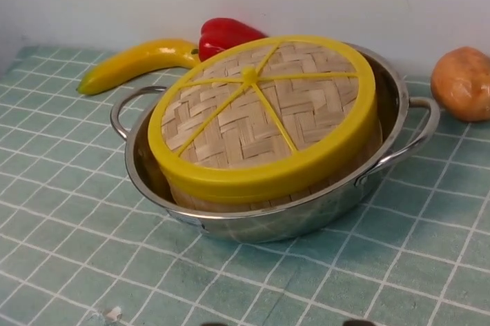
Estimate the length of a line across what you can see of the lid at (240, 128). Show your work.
True size ≈ 21.4 cm
Edge pixels: (156, 158), (374, 81)
Size in the image = √((374 - 156)² + (158 - 81)²) = 231 px
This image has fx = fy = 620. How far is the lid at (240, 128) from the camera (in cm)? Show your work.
Depth = focal length × true size / size in the image = 620 × 21.4 / 231 = 57.4 cm
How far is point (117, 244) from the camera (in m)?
0.64
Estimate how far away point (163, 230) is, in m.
0.64
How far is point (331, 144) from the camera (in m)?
0.53
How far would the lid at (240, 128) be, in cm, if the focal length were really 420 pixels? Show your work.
Depth = focal length × true size / size in the image = 420 × 21.4 / 231 = 38.9 cm
